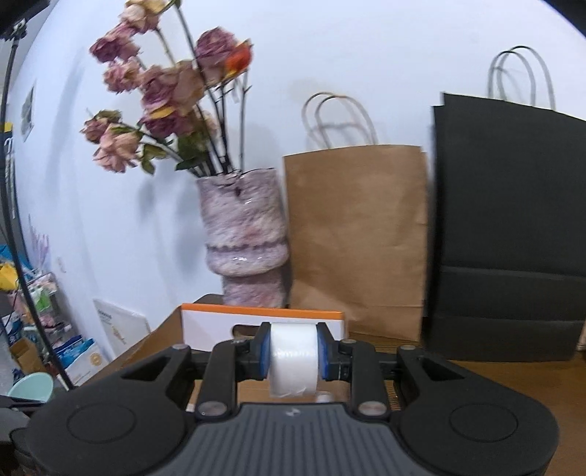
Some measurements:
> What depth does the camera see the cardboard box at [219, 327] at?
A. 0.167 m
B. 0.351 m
B
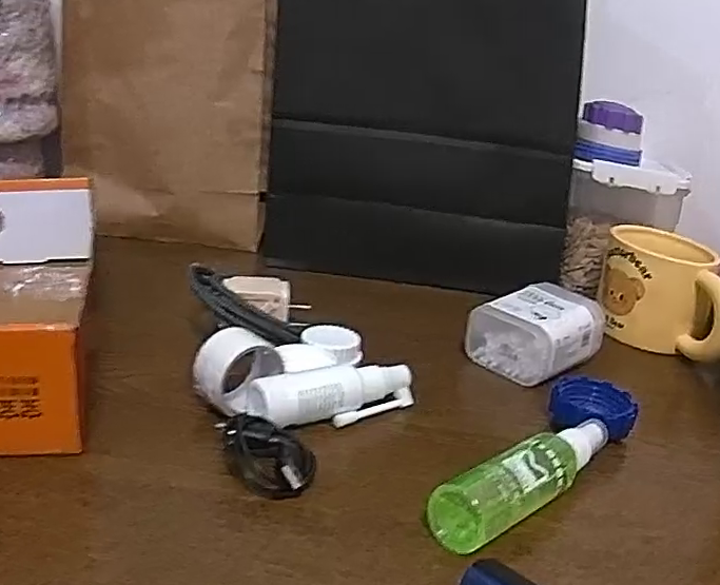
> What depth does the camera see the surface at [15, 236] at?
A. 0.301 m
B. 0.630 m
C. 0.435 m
B
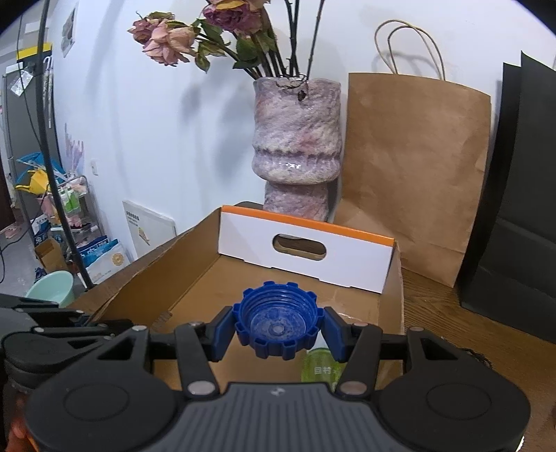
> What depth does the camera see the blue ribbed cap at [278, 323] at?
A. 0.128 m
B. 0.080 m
A
